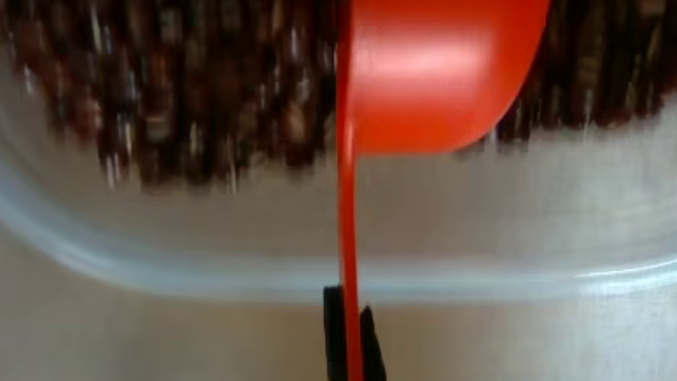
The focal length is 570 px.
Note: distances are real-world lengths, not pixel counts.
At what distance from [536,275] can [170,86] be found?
0.144m

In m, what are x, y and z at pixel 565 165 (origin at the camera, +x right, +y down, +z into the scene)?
(0.071, -0.008, 0.174)

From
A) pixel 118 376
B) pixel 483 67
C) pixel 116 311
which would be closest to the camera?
pixel 483 67

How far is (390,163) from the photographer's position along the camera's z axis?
183mm

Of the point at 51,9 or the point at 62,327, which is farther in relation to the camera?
the point at 62,327

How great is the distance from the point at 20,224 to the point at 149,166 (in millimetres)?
127

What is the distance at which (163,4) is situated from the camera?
10.8 cm

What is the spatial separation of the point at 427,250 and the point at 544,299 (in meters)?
0.050

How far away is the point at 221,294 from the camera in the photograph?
0.755 feet

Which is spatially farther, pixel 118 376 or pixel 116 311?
pixel 118 376

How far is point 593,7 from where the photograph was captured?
0.116 m

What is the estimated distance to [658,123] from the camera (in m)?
0.161

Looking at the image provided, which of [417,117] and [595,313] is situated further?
[595,313]

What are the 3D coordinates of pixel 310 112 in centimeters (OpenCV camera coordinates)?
(-0.6, -1.7, 12.6)

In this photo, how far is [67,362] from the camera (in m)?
0.275

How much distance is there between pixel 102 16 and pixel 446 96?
0.214 ft

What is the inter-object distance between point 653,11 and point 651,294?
0.123 m

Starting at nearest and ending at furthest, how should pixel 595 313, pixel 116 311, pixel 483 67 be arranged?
pixel 483 67
pixel 595 313
pixel 116 311

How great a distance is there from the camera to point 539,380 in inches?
9.18

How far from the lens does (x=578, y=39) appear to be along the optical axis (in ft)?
0.391

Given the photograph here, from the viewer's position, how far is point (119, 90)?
11.6 cm

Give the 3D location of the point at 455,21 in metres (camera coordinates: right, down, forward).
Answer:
(0.017, -0.024, 0.082)

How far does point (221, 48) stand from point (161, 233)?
0.389 feet
